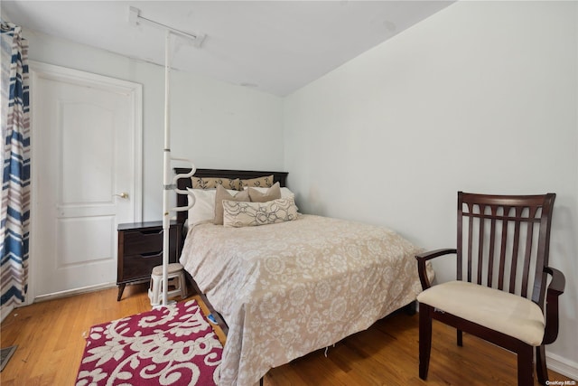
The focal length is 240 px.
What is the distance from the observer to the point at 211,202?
246 cm

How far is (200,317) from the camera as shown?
6.22 ft

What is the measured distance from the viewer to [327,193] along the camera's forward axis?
2975 mm

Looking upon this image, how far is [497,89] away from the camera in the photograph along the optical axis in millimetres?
1626

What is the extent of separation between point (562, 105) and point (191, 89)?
330cm

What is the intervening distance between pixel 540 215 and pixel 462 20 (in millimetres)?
1493

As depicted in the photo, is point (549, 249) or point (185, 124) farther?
point (185, 124)

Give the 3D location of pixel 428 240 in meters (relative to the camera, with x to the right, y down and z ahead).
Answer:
(1.18, 0.40, 2.00)

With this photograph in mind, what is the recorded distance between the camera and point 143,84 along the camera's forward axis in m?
2.65

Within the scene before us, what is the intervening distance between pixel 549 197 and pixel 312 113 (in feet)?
8.10

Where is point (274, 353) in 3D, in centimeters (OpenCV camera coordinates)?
(-7, 79, 117)

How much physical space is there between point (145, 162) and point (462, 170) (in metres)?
3.07

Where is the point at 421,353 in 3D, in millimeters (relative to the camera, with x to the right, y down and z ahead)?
(739, 897, 1319)

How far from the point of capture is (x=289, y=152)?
362cm

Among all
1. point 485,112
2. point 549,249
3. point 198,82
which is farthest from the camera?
point 198,82

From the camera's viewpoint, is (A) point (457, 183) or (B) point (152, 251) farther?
(B) point (152, 251)

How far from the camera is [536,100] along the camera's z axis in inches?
58.1

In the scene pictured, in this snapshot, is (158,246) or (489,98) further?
(158,246)

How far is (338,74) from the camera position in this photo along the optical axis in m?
2.81

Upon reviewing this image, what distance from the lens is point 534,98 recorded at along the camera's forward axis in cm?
148

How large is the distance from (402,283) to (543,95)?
4.90 ft

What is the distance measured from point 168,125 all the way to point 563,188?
8.94 ft

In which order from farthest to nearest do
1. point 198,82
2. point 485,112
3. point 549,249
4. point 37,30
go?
point 198,82 → point 37,30 → point 485,112 → point 549,249
